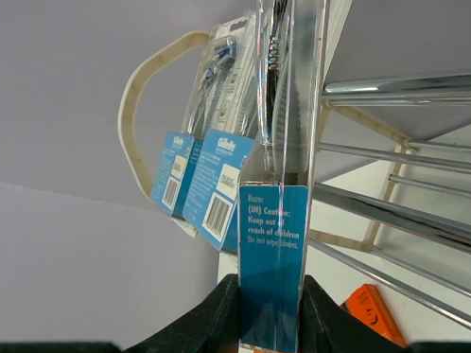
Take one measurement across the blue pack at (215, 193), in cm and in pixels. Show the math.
True size ≈ 7.6 cm
Edge pixels: (208, 241), (224, 132)
Size in the image = sqrt((224 - 208)^2 + (241 - 132)^2) = 110 px
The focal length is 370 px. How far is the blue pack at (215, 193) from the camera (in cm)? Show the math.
Depth = focal length * true size / size in the image = 370 * 7.6 / 110 = 25.6 cm
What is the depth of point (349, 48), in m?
0.389
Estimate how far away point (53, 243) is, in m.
0.847
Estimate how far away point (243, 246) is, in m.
0.122
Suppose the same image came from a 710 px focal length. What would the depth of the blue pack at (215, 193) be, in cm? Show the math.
Depth = focal length * true size / size in the image = 710 * 7.6 / 110 = 49.1 cm
